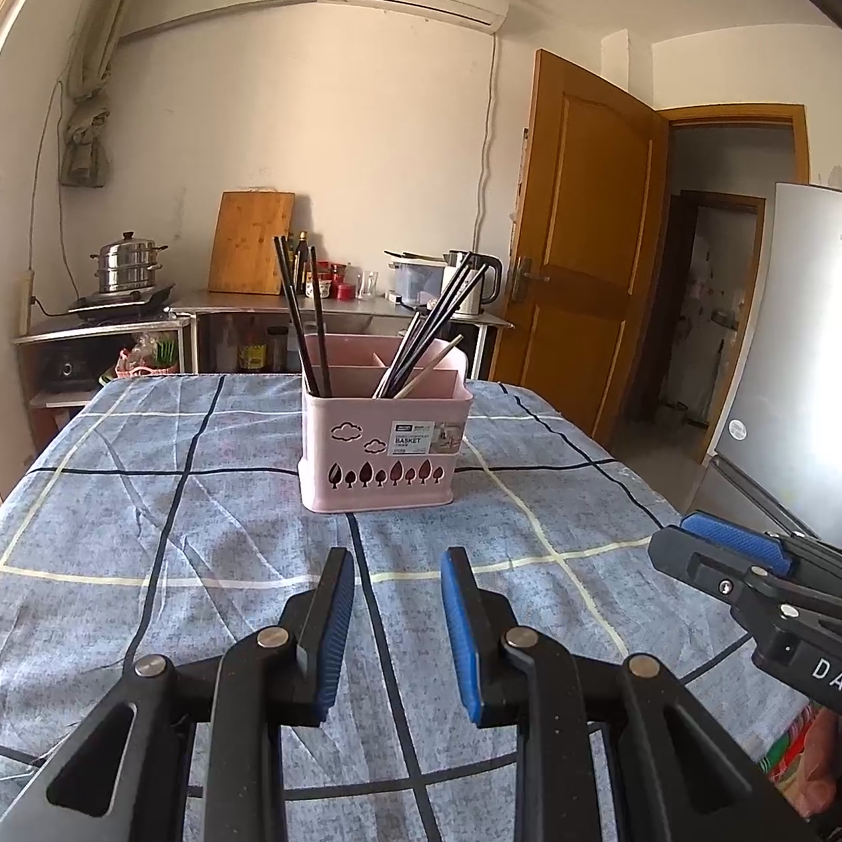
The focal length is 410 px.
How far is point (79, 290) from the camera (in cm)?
128.7
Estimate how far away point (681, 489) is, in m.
2.04
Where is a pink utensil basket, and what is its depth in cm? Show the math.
Position in the image: (370, 454)
Edges: (302, 421), (463, 431)
Apparent size = sqrt((463 - 302)^2 + (431 - 421)^2) = 161 px
Actual size: about 14.4 cm
Depth = focal length * actual size / apparent size = 410 * 14.4 / 161 = 36.7 cm
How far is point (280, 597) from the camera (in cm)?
26.9
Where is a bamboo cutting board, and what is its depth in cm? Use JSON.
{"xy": [252, 217], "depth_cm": 137.8}
